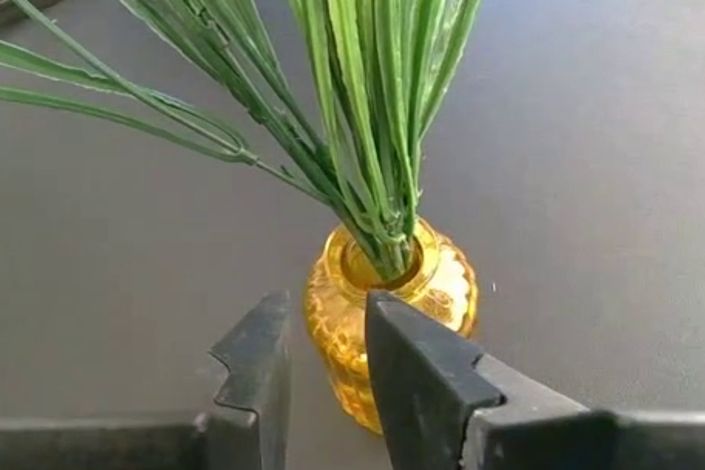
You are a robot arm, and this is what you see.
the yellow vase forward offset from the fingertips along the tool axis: 4.4 centimetres
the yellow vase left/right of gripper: right
